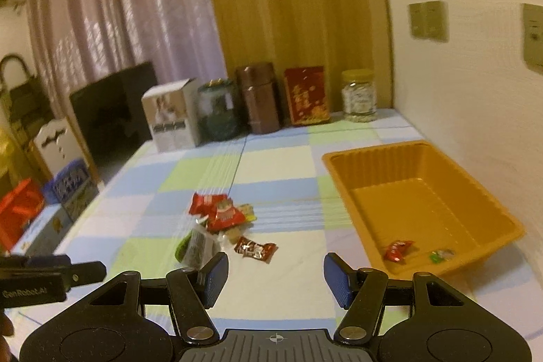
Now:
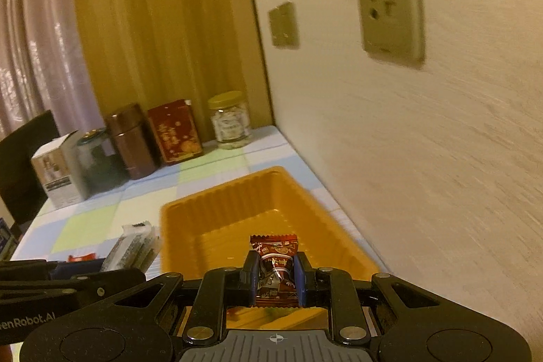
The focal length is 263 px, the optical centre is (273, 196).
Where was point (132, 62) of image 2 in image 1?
[267, 22]
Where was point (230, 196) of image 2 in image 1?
[385, 158]
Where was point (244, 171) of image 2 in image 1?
[378, 143]
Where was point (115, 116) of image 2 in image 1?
[247, 70]
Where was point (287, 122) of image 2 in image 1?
[411, 108]
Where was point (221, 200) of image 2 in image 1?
[378, 160]
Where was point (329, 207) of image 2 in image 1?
hidden
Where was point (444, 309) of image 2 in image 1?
on the gripper
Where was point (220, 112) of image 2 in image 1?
[352, 85]
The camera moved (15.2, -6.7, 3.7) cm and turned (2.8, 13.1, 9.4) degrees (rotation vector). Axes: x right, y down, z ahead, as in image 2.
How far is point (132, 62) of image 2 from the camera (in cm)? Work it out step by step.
In image 1: (267, 22)
Lens distortion: too large to triangulate
Depth by eye ≈ 57.9 cm
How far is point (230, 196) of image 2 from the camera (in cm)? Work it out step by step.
In image 1: (385, 158)
Lens distortion: too large to triangulate
Depth by eye ≈ 42.0 cm
